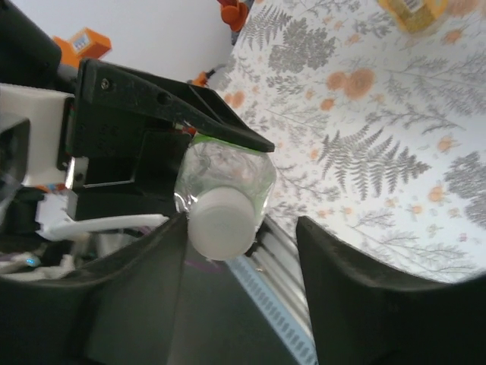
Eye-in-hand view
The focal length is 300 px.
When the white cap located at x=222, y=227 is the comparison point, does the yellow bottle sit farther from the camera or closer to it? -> Farther.
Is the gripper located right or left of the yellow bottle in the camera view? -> Left.
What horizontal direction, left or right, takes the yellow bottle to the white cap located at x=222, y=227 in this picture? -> Left.
